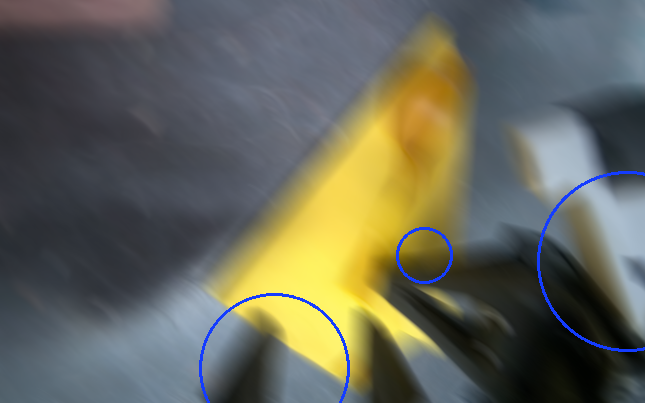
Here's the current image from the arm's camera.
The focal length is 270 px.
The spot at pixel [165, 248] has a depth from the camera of 10.7 centimeters.
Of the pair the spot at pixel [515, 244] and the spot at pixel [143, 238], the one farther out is the spot at pixel [515, 244].
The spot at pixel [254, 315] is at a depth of 13.5 centimeters.
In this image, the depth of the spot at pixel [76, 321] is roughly 9.7 centimeters.
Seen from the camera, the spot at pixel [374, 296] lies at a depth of 17.6 centimeters.
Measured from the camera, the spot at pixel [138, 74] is 8.9 centimeters away.
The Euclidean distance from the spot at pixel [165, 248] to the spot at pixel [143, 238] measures 0.9 centimeters.
